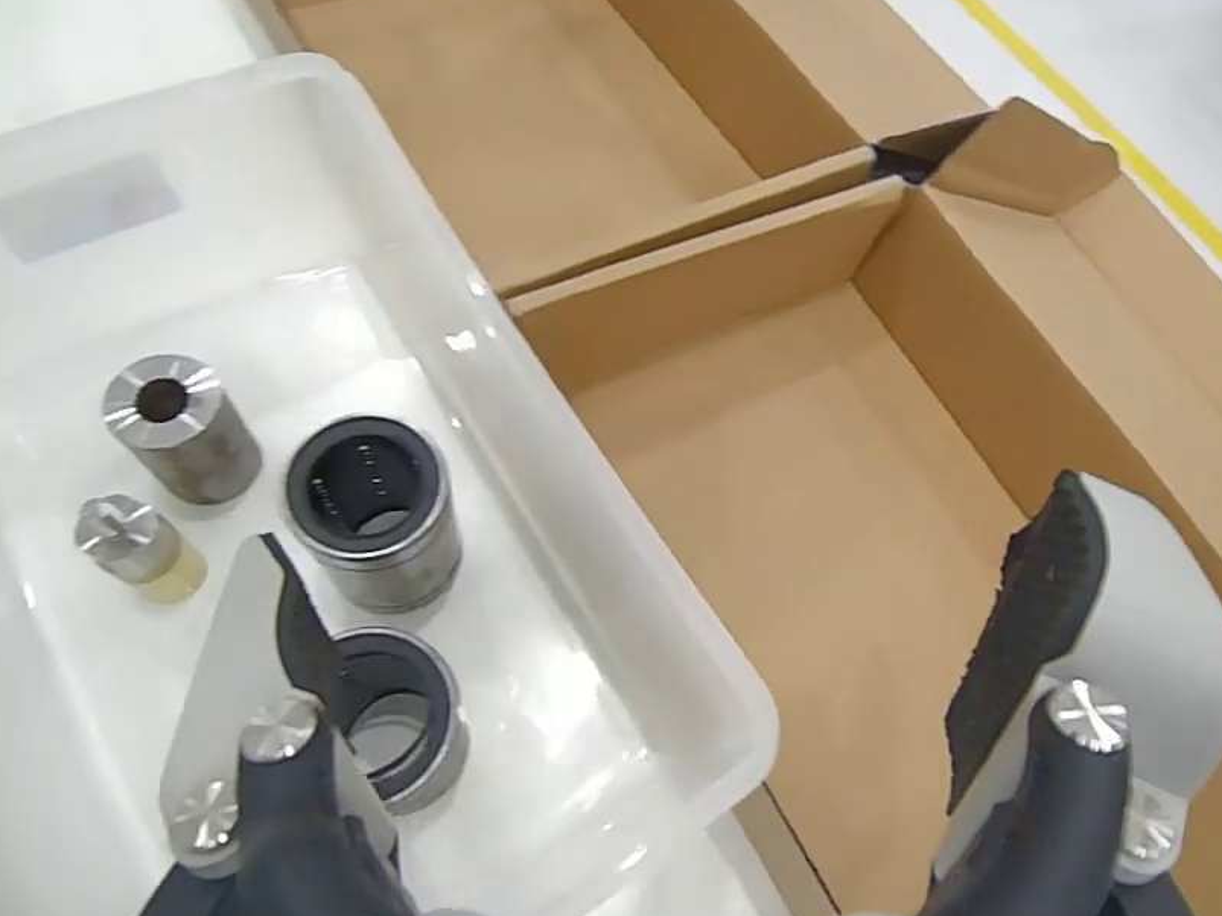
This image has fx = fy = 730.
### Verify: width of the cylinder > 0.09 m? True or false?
False.

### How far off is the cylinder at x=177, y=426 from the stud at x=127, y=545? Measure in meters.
Straight line: 0.043 m.

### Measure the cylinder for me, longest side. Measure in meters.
0.060 m or so.

